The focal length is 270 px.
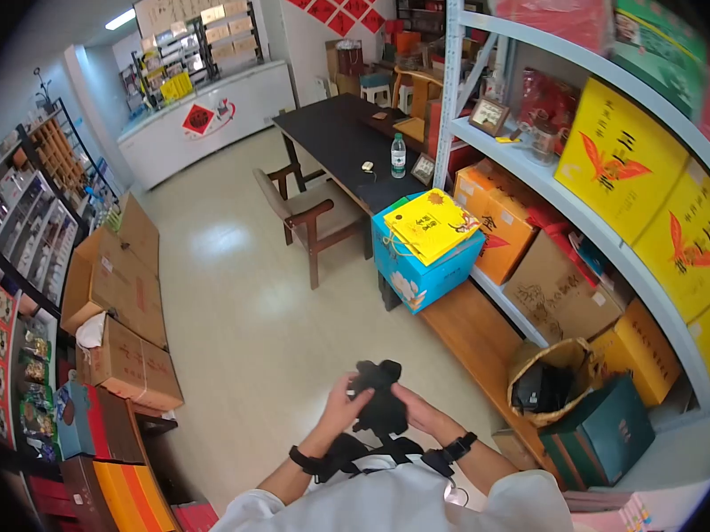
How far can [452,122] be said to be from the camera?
0.82 metres

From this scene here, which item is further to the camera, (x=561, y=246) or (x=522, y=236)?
(x=522, y=236)

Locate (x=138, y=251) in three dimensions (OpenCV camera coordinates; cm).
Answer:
(-165.9, -10.6, 160.4)

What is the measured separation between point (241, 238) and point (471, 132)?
193.5 cm

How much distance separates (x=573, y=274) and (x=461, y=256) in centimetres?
42.5

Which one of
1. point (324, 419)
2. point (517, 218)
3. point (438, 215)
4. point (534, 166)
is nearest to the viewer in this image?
point (324, 419)

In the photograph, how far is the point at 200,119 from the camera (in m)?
2.46

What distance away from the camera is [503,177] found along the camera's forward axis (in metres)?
0.93

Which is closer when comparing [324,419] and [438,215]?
[324,419]

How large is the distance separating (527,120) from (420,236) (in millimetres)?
588

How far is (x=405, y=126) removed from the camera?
1.41 m

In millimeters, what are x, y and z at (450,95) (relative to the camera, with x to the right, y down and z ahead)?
(319, -572, 744)

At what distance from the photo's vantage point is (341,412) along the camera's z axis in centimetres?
42.2

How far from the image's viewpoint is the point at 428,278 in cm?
92.7

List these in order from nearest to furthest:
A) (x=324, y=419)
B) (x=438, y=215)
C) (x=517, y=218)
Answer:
(x=324, y=419) → (x=517, y=218) → (x=438, y=215)

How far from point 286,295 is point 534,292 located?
1416 mm

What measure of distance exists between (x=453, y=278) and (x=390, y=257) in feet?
0.90

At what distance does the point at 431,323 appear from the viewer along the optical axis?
1178mm

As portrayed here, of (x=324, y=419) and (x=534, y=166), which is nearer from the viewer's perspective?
(x=324, y=419)

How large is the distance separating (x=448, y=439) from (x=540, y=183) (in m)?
0.72

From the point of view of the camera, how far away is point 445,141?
35.13 inches

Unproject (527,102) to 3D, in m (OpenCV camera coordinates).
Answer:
(0.626, -0.593, 0.709)

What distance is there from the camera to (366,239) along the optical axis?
1.78 meters
